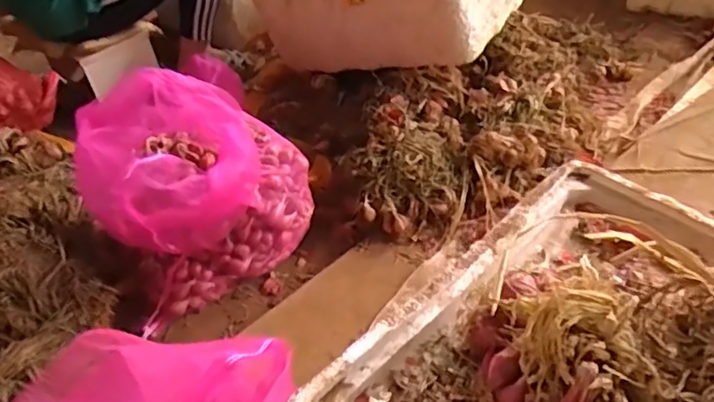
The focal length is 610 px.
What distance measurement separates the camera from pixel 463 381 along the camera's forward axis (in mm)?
479

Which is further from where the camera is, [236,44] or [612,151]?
[236,44]

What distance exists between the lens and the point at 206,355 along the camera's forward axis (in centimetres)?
58.9

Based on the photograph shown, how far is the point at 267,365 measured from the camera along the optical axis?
63.7cm

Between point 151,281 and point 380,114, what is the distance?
0.561 m

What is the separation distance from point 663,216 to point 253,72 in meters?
1.226

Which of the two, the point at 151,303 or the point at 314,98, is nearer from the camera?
the point at 151,303

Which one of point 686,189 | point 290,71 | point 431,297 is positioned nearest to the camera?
point 431,297

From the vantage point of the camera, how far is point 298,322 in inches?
38.94

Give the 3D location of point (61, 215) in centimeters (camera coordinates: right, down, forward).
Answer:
(-53.8, 2.7, 110.4)

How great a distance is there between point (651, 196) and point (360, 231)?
628 mm

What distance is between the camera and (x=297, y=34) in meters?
1.524

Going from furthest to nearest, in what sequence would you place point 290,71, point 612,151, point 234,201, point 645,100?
point 290,71
point 645,100
point 612,151
point 234,201

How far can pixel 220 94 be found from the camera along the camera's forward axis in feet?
3.423

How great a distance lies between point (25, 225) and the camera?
1098mm

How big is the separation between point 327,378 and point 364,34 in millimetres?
1076

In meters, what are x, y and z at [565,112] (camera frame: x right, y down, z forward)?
(0.442, -0.187, 1.286)

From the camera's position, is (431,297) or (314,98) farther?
(314,98)

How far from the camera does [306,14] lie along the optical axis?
4.736 feet

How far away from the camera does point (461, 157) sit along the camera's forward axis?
1206 mm

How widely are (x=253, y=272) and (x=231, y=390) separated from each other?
0.472 metres

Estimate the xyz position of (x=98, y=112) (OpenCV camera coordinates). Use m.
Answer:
(-0.451, -0.155, 1.058)

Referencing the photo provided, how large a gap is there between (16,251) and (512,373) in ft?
3.102
